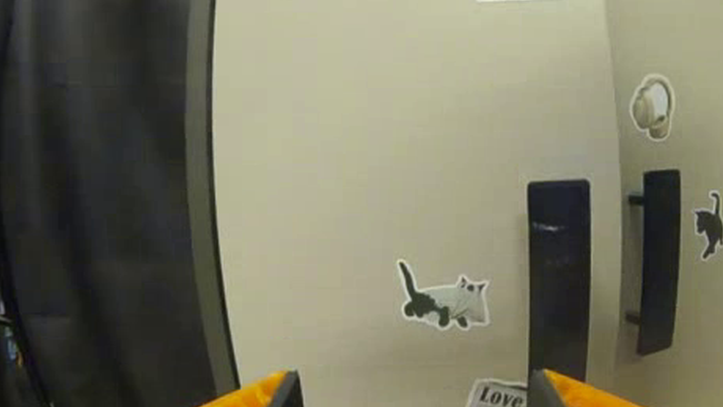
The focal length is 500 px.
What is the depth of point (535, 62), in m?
0.250
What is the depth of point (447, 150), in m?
0.258
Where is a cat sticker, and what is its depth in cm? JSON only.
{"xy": [450, 305], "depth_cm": 25.5}
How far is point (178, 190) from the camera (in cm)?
60.8
